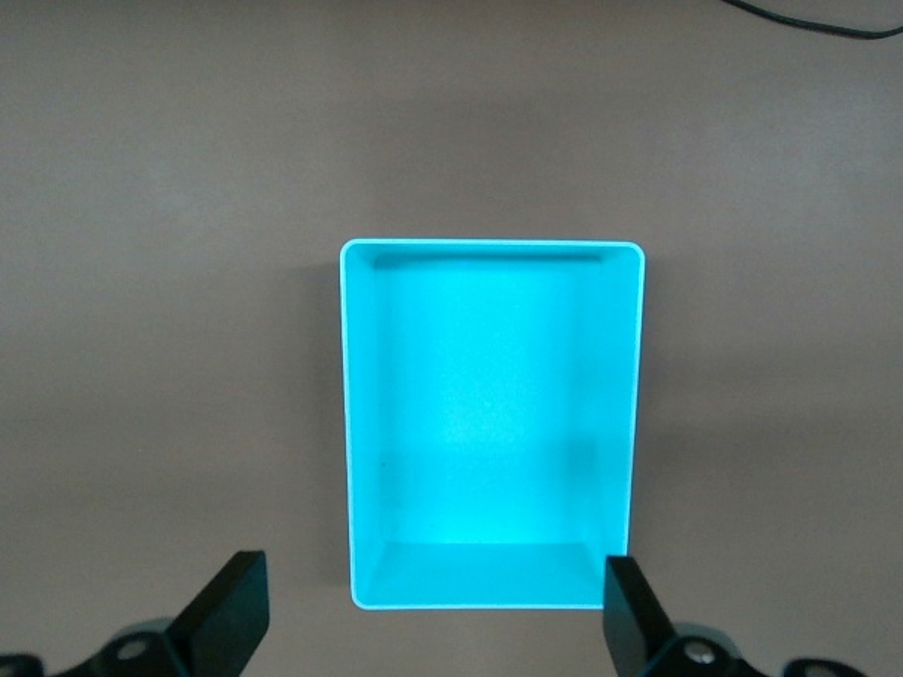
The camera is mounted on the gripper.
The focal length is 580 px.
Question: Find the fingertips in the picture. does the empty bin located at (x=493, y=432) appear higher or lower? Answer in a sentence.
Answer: The empty bin located at (x=493, y=432) is higher in the picture.

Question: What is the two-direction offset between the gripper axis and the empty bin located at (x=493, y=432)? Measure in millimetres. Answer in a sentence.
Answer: Go 29 mm to the right and 60 mm down.

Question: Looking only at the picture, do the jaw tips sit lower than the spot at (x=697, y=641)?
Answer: No.

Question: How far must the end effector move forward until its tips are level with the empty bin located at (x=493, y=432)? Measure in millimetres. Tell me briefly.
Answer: 400 mm along the approach axis.

